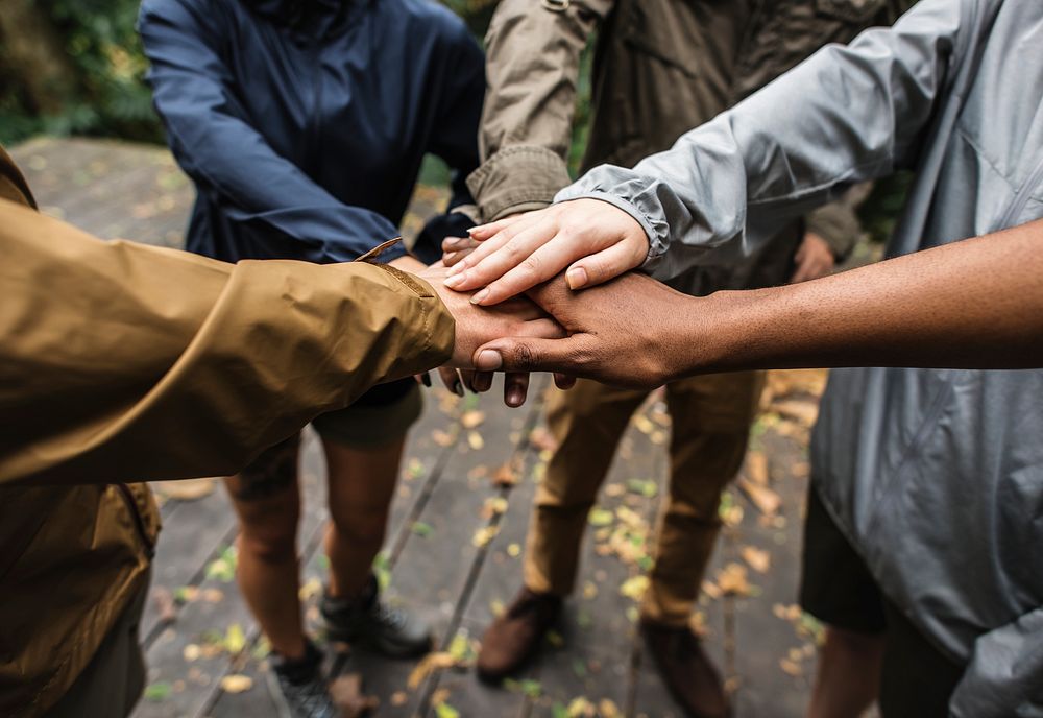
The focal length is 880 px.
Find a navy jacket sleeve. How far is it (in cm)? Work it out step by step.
Pixel: (457, 140)
Endpoints: (440, 257), (465, 27)
Size in the image = √((465 − 440)² + (257 − 27)²) = 231 px
Actual size ≈ 37.8 cm
Depth = focal length × actual size ÷ size in the image = 880 × 37.8 ÷ 231 = 144.0 cm
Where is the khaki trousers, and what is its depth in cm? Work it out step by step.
Pixel: (685, 499)
Endpoints: (535, 589), (750, 372)
Size in the image = √((750 − 535)² + (589 − 372)²) = 305 px
Actual size ≈ 57.0 cm
Depth = focal length × actual size ÷ size in the image = 880 × 57.0 ÷ 305 = 164.5 cm
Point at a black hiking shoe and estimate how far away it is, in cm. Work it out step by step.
Pixel: (376, 624)
Endpoints: (319, 605), (431, 643)
Size in the image = √((431 − 319)² + (643 − 605)²) = 118 px
Actual size ≈ 23.2 cm
Depth = focal length × actual size ÷ size in the image = 880 × 23.2 ÷ 118 = 173.0 cm
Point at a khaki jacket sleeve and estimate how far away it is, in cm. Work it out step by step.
Pixel: (840, 220)
Endpoints: (828, 244), (864, 182)
Size in the image = √((864 − 828)² + (244 − 182)²) = 72 px
Actual size ≈ 13.2 cm
Depth = focal length × actual size ÷ size in the image = 880 × 13.2 ÷ 72 = 161.3 cm
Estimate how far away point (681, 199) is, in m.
1.16
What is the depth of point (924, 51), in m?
1.17
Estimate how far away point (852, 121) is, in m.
1.20
